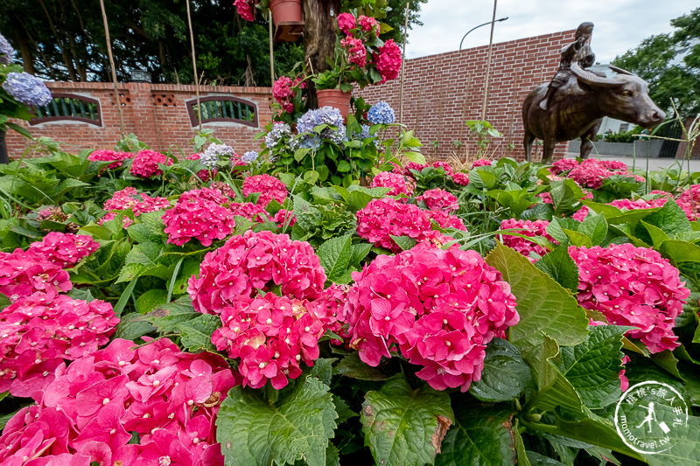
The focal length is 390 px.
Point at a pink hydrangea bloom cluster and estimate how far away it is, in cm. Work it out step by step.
Pixel: (430, 313)
Endpoints: (345, 306), (518, 318)
Size in the image = sqrt((518 - 345)^2 + (318 - 306)^2) = 173 px
Actual size: about 17.5 cm
Depth = focal length * actual size / size in the image = 390 * 17.5 / 173 = 39.5 cm
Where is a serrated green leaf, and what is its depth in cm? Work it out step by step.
Pixel: (539, 302)
Endpoints: (494, 248), (573, 344)
Size in the image = sqrt((573 - 494)^2 + (344 - 248)^2) = 124 px
Actual size: about 12.9 cm
Depth = focal length * actual size / size in the image = 390 * 12.9 / 124 = 40.6 cm
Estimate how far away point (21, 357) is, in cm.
41.1
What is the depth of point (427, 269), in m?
0.405
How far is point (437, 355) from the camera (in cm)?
36.9
